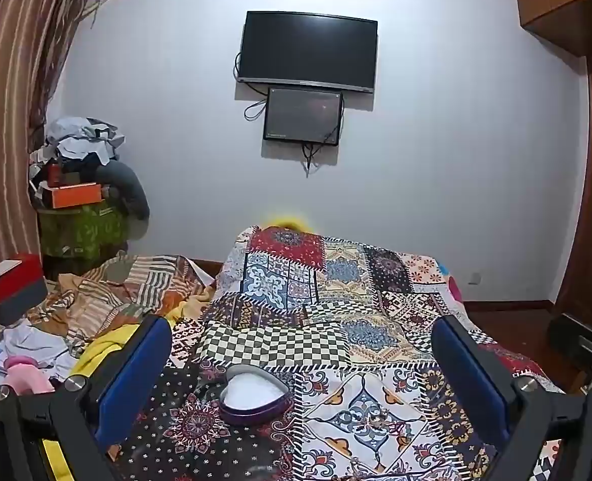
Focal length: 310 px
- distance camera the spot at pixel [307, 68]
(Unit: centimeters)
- Measured from the camera, the spot at pixel [307, 68] is 144.2 cm away.
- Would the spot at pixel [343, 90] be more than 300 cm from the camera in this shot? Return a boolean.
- false
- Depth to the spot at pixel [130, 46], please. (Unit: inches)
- The camera sees the spot at pixel [130, 46] at a depth of 57.6 in.
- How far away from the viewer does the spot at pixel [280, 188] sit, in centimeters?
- The camera sees the spot at pixel [280, 188] at a depth of 169.5 cm.
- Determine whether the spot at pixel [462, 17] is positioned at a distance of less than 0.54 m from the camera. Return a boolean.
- false
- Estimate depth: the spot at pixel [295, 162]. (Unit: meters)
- In camera coordinates, the spot at pixel [295, 162] has a depth of 1.651 m.
